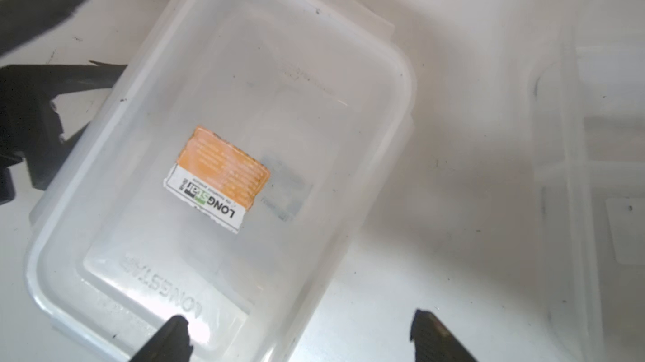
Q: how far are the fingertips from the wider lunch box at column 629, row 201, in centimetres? approx. 21.9 centimetres
